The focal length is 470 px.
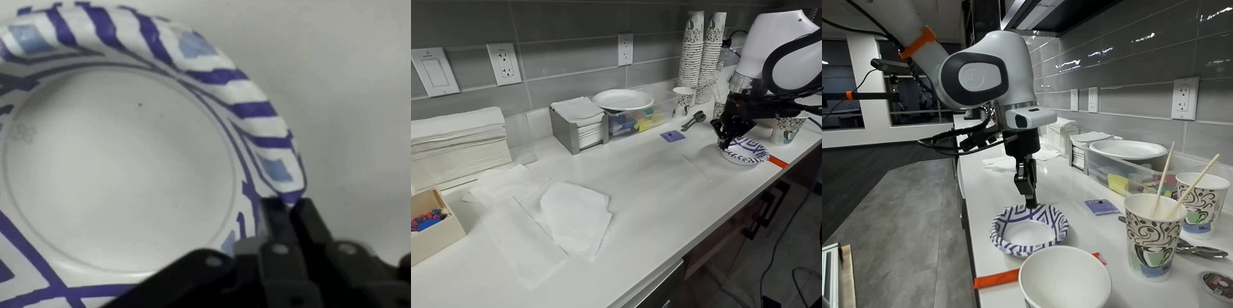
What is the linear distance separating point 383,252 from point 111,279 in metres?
0.13

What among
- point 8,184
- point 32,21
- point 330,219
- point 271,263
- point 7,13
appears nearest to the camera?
point 271,263

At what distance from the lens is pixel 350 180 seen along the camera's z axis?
21.6 centimetres

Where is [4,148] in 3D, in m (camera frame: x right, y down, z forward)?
(-0.083, -0.002, 0.194)

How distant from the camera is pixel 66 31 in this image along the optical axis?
0.14 metres

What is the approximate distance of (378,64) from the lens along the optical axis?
19.5cm

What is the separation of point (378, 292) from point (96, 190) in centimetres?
13.8

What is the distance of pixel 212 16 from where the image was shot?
0.18 m

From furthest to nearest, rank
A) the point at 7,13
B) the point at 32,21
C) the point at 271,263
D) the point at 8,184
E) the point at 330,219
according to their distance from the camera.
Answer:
the point at 330,219 → the point at 8,184 → the point at 7,13 → the point at 32,21 → the point at 271,263

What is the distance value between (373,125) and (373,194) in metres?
0.04

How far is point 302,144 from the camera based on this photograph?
0.681ft

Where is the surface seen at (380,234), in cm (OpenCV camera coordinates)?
(8.5, 3.9, 22.9)

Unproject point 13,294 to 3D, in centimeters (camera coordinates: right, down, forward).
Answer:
(-8.2, 6.0, 19.8)

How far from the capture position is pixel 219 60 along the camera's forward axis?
0.14m

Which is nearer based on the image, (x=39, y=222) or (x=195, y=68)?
(x=195, y=68)

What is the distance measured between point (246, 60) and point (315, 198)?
0.07 m

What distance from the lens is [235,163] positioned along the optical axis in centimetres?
19.5

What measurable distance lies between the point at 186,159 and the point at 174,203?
0.02 m

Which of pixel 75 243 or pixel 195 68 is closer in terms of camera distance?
pixel 195 68

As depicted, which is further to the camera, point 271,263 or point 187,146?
point 187,146

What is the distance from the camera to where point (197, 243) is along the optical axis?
0.22m

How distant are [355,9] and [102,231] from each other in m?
0.14

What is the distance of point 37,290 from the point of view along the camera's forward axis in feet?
0.67
